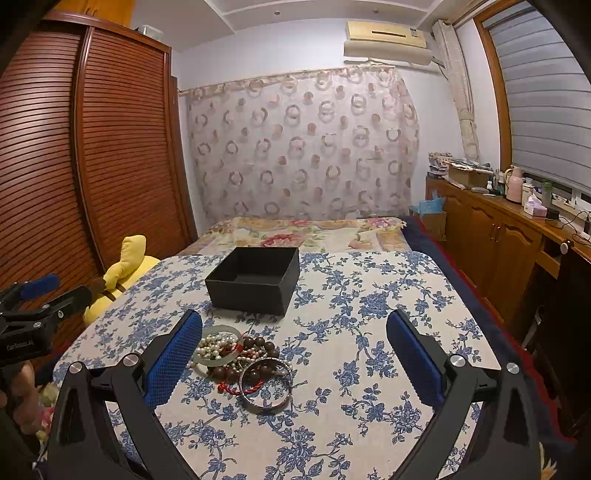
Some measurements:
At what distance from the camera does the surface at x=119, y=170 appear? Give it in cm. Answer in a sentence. From where the picture was taken, the surface at x=119, y=170 is about 80.1 centimetres away.
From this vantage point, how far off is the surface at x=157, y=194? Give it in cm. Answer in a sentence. Measured from the camera, the surface at x=157, y=194 is 112.6 centimetres away.
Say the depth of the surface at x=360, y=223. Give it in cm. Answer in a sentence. The surface at x=360, y=223 appears at a camera distance of 147.2 centimetres.
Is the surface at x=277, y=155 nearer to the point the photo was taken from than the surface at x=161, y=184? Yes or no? No.
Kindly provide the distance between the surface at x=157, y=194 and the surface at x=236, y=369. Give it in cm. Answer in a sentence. Between the surface at x=157, y=194 and the surface at x=236, y=369, the distance is 123.8 centimetres.
